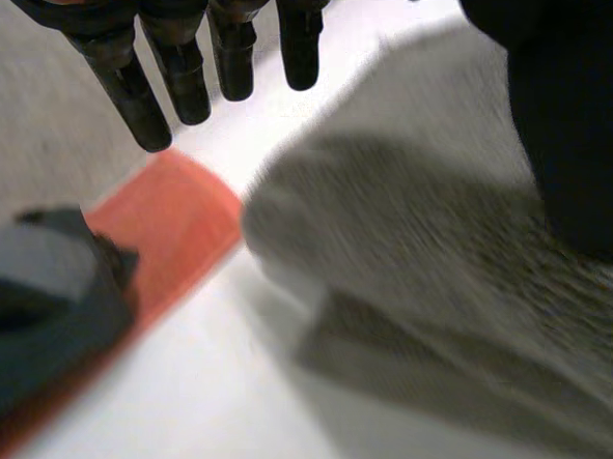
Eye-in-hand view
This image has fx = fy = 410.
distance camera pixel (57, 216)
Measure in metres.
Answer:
approx. 0.334 m
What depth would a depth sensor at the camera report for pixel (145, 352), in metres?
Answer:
approx. 0.259 m
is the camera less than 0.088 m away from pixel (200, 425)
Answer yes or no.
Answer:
no
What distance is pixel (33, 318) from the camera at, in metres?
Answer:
approx. 0.266 m
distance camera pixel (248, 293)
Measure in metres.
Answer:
approx. 0.251 m
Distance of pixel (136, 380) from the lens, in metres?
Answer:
approx. 0.246 m
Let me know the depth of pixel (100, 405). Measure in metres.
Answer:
approx. 0.247 m
